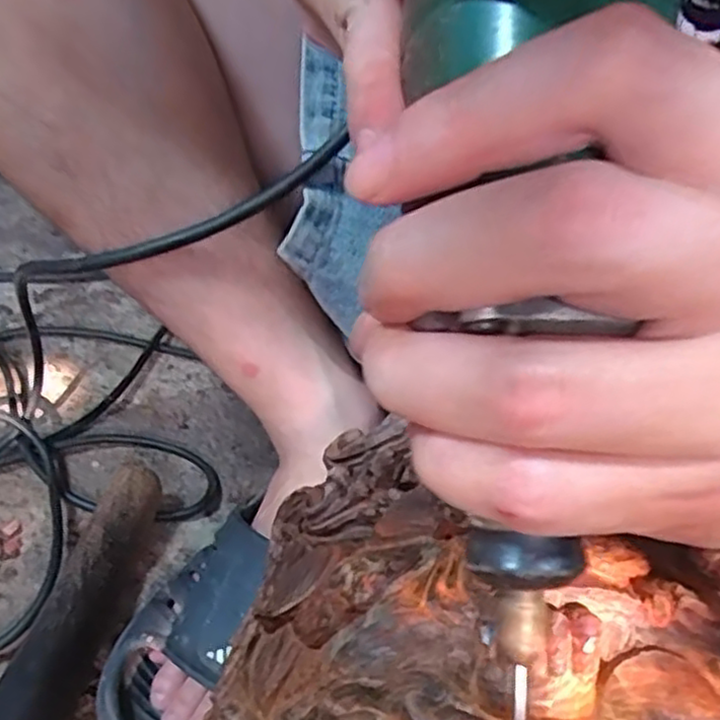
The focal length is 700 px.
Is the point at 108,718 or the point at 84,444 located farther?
the point at 84,444

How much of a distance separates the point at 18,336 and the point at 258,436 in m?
0.238

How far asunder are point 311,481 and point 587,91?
27.0 cm

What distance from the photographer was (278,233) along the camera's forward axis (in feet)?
1.108

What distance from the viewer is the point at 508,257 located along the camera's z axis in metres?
0.113

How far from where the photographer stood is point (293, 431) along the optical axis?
1.177 ft

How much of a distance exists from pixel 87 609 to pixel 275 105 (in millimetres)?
256

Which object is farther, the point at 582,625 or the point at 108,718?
the point at 108,718

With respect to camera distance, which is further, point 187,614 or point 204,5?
point 187,614

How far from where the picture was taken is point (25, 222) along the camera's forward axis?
803 millimetres

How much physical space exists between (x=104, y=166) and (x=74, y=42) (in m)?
0.042

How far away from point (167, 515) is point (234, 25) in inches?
10.89

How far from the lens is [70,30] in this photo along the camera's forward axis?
26.2cm

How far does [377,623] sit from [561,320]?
0.085 metres

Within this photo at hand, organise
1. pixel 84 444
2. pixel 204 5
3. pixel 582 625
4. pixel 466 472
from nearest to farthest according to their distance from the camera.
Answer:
pixel 466 472 < pixel 582 625 < pixel 204 5 < pixel 84 444

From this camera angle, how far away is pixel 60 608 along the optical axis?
1.089 ft

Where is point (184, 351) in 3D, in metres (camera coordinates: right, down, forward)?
(-0.156, -0.003, 0.625)

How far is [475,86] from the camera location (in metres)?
0.123

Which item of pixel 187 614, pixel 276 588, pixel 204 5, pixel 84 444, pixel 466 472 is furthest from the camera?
pixel 84 444

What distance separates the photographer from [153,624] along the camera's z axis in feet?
1.086

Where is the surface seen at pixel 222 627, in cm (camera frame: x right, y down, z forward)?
(-6.7, 13.1, 32.2)

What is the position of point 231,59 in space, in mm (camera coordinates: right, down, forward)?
(-52, -115, 308)

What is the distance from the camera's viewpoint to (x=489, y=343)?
4.79 inches
